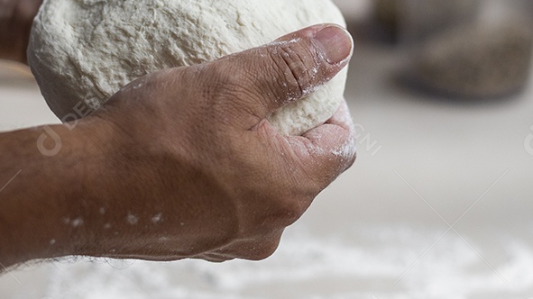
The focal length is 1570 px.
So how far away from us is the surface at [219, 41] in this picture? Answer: 876 millimetres.
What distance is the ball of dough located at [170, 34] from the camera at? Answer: 876 millimetres.
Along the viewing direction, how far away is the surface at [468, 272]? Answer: 1036 millimetres.
